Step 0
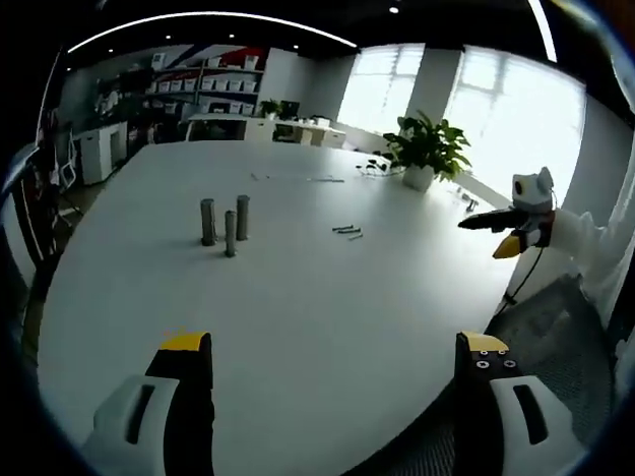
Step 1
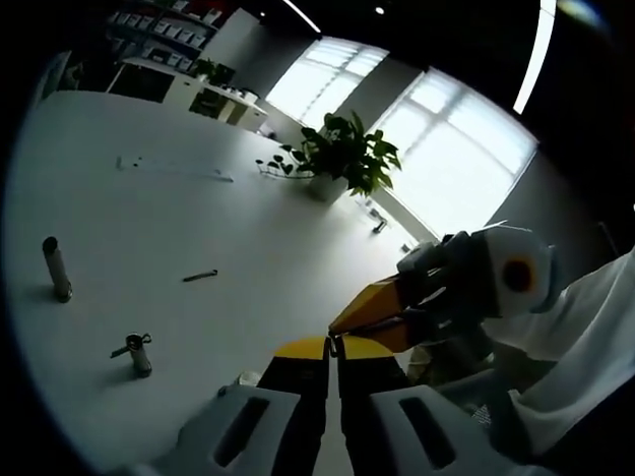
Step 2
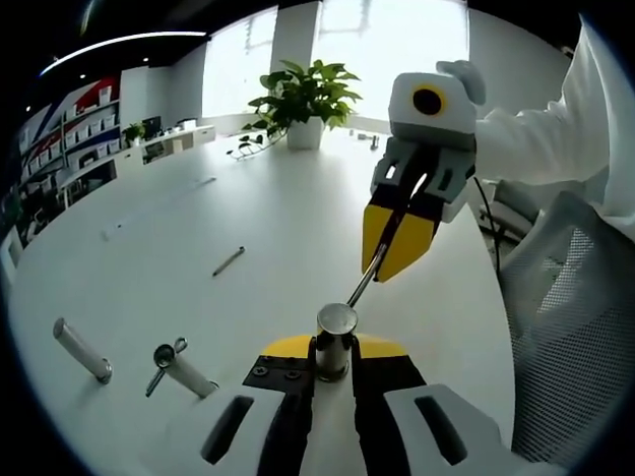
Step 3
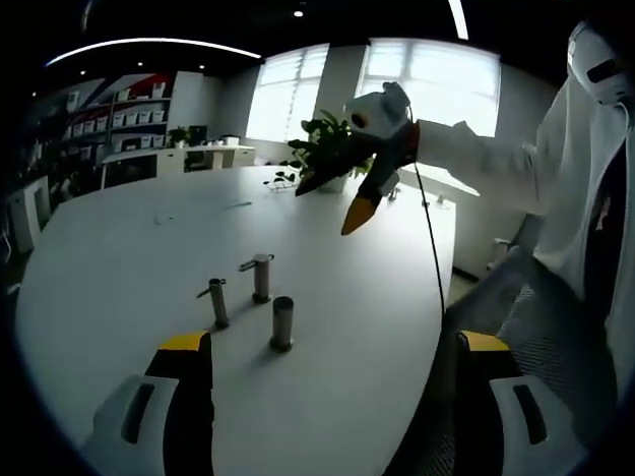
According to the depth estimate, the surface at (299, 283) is 326 mm from the camera.
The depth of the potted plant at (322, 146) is 833 mm.
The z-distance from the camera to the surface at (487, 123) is 1569 mm.
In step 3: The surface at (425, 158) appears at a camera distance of 268 mm.
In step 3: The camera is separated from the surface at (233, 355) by 190 mm.
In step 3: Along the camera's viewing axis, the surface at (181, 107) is 3733 mm out.
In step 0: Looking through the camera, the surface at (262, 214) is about 394 mm away.
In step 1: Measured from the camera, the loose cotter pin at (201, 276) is 247 mm away.
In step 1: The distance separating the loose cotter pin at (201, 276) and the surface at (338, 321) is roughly 204 mm.
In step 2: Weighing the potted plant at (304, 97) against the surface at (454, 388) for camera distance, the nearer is the surface at (454, 388).
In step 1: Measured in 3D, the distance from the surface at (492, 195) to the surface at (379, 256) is 2066 mm.
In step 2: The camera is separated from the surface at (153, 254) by 222 mm.
